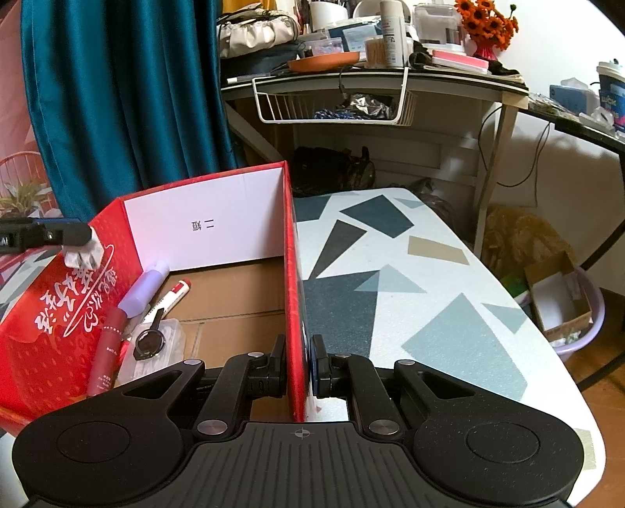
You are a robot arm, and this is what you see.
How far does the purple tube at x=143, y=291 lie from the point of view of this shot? 31.1 centimetres.
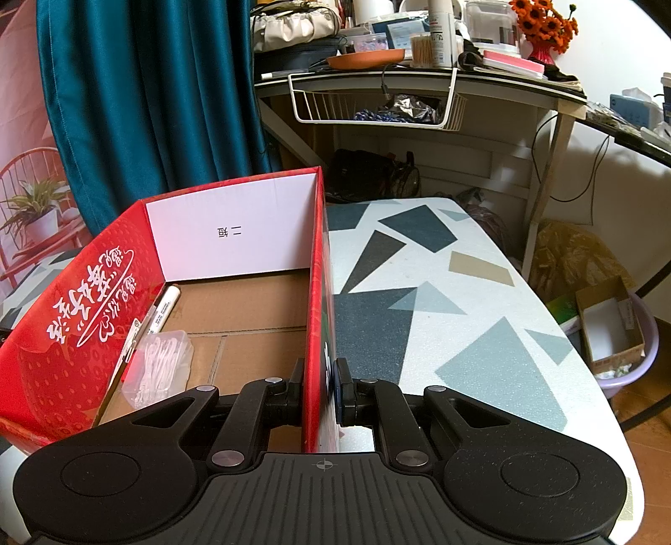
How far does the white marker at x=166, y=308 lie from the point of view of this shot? 34.3 centimetres.
